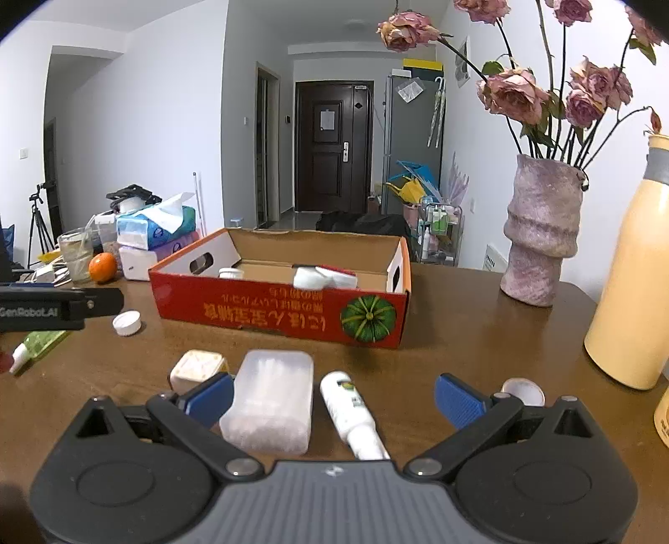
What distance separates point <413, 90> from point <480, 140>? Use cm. 135 cm
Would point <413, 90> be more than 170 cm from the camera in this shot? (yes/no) yes
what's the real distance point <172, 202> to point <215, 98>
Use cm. 244 cm
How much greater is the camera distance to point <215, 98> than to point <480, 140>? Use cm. 71 cm
